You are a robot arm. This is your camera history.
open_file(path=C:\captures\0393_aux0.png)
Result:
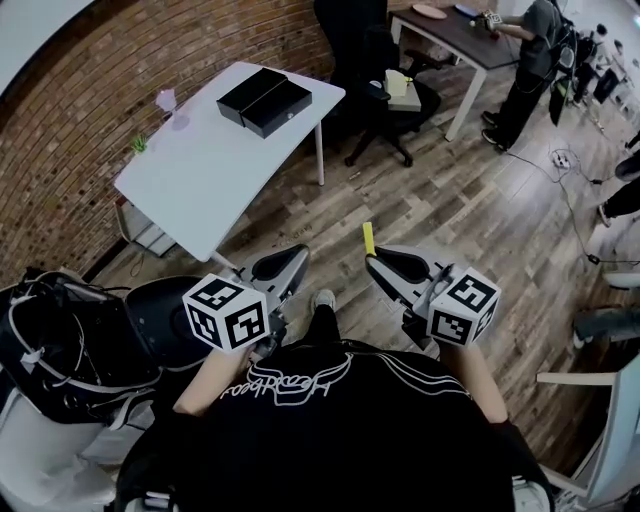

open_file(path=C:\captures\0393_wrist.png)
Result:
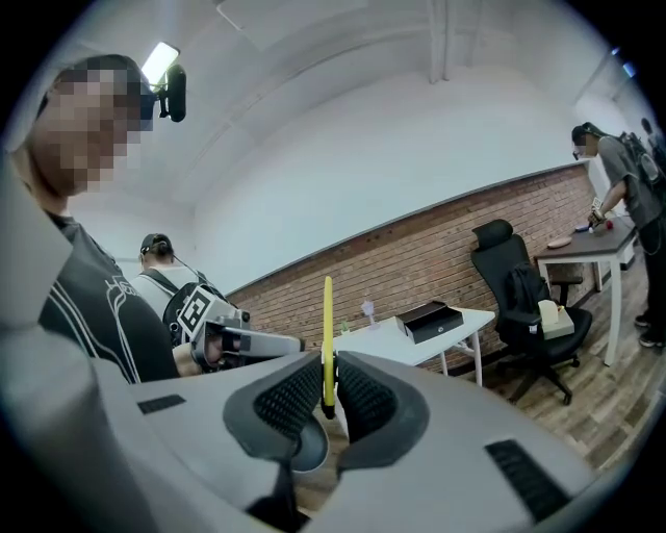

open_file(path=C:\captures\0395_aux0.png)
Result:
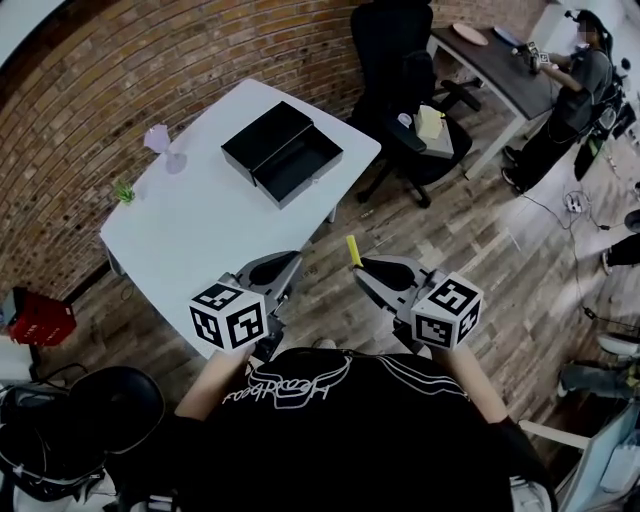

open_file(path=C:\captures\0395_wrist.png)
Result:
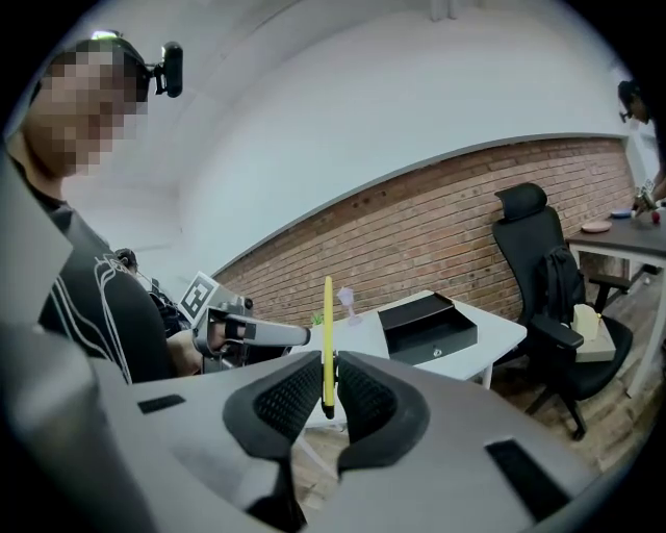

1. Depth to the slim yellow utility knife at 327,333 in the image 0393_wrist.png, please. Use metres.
0.11 m
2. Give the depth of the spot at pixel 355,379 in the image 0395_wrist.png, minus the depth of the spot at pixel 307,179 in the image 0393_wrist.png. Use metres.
-1.21 m
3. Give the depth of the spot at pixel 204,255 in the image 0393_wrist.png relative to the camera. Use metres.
1.77 m
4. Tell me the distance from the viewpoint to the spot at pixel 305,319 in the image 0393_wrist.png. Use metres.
1.44 m
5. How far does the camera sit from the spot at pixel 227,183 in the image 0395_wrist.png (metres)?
1.16 m
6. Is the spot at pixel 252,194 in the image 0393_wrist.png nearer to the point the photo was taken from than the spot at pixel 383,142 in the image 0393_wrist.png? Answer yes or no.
no
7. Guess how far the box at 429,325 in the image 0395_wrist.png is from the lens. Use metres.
0.44 m
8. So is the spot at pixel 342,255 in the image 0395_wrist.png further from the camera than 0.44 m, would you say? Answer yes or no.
yes
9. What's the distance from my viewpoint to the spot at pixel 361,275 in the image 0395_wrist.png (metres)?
1.02 m
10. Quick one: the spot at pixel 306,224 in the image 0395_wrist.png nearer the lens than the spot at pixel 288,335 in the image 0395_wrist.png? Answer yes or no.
no
